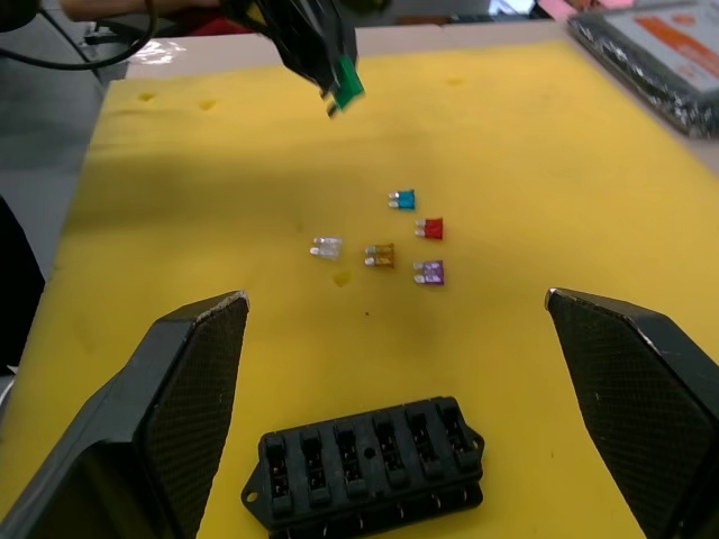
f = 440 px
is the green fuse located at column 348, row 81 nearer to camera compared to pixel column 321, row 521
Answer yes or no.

No

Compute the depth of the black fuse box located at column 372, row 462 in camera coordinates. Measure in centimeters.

17.9 cm.

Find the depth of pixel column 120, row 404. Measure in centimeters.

Looks like 6.1 cm.

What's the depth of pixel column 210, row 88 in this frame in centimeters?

I'd estimate 43.4 cm.

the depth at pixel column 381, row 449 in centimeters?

Around 18.3 cm.

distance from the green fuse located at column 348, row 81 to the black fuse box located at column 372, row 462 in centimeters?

Around 16.7 cm, point to point.

